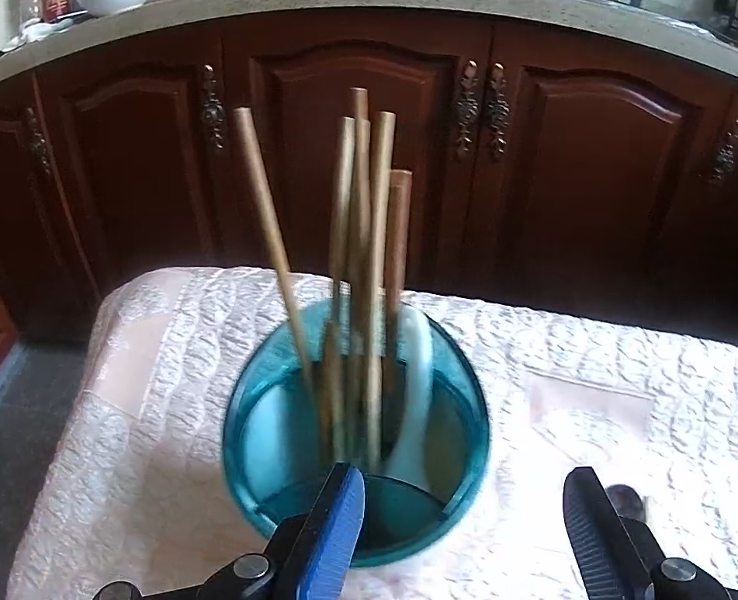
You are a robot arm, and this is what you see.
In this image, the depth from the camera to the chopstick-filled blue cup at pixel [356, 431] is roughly 24.2cm.
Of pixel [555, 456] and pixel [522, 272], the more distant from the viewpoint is pixel [522, 272].
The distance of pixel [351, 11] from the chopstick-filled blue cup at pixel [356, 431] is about 59.5cm.
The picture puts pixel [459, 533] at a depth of 27.4cm.
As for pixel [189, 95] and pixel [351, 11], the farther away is pixel [189, 95].
